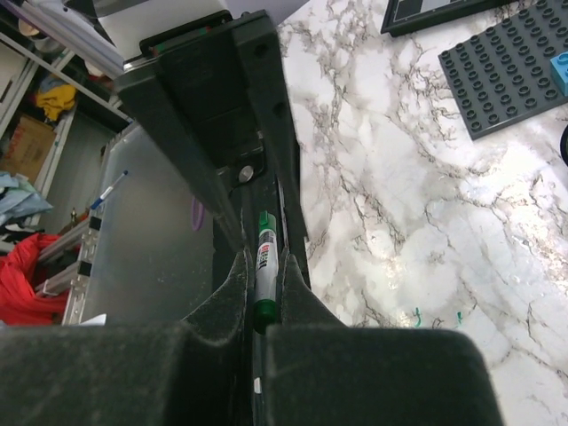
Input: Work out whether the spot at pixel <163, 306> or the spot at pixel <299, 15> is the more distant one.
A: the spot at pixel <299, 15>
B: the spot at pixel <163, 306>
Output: A
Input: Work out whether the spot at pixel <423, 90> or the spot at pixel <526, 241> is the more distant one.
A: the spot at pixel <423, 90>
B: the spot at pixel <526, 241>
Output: A
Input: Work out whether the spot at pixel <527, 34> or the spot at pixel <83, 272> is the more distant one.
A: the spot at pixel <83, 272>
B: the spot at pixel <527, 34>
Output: A
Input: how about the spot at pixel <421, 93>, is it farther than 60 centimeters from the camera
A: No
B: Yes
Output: A
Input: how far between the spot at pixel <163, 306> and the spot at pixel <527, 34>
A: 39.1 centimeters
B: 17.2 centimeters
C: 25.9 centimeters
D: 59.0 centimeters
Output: D
